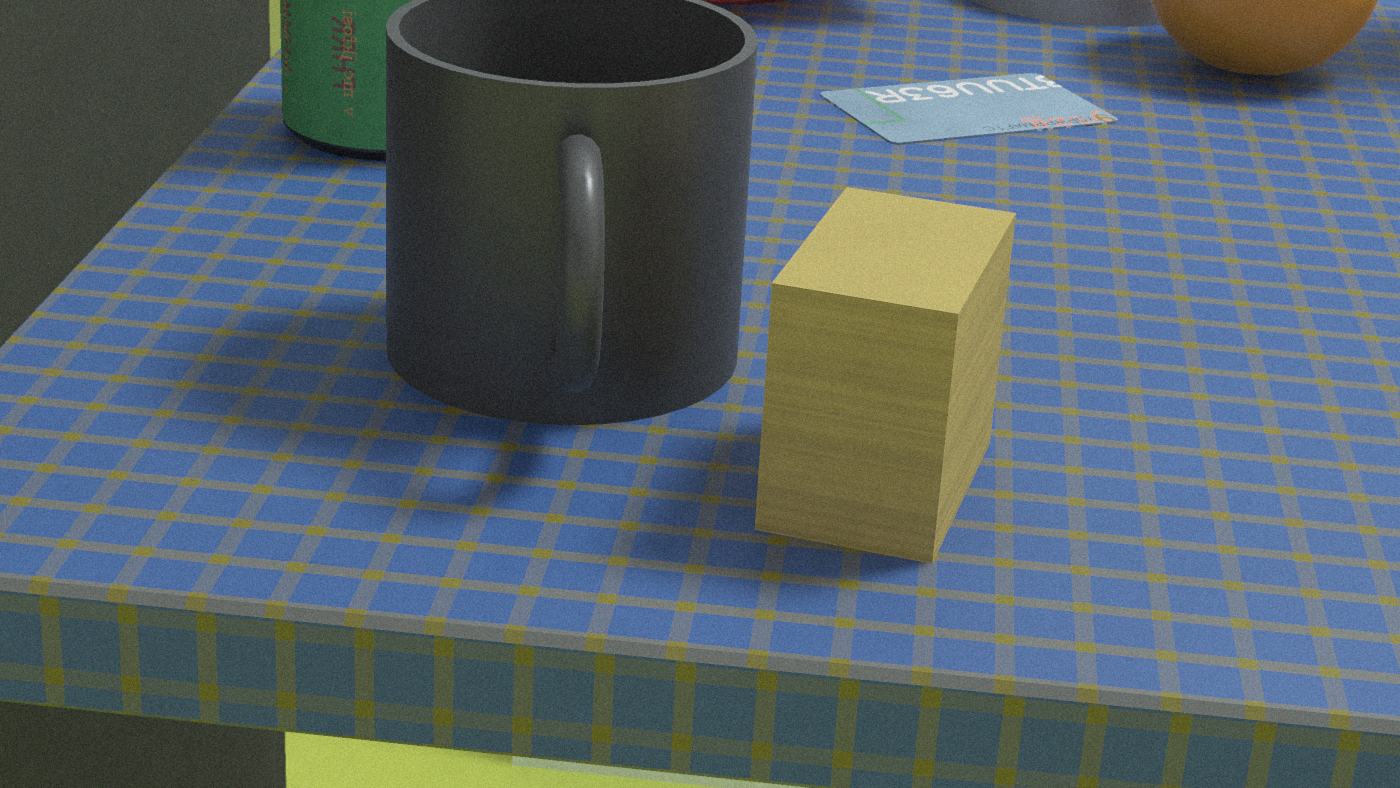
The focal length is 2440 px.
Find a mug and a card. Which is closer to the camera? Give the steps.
Mug: at (573, 150), depth ≈ 53.4 cm
Card: at (966, 108), depth ≈ 81.3 cm
Comparison: 53.4 < 81.3
Closer to the camera: mug
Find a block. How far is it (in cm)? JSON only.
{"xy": [882, 372], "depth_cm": 51.1}
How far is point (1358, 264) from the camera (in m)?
0.702
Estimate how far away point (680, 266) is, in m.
0.572
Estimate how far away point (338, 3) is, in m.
0.716
